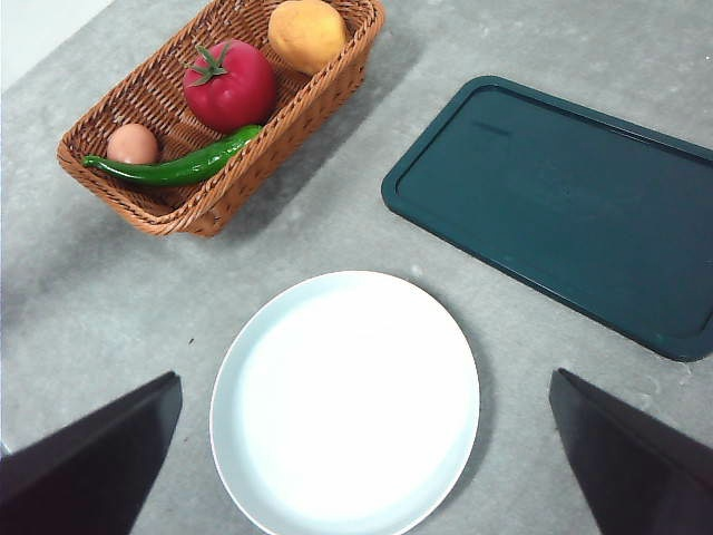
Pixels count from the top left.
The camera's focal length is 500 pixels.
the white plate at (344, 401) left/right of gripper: Left.
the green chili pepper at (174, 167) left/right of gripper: Left.
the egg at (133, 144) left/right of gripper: Left.
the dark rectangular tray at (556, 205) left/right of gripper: Right.
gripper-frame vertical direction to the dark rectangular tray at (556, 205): Down.
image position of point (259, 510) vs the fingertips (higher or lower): Lower.
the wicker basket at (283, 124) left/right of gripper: Left.
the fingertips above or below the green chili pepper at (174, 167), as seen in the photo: Below.
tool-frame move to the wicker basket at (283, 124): Left 67 mm, up 32 mm, forward 319 mm.
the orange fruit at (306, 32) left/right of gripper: Left.
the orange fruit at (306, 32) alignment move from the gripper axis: Left 52 mm, up 103 mm.
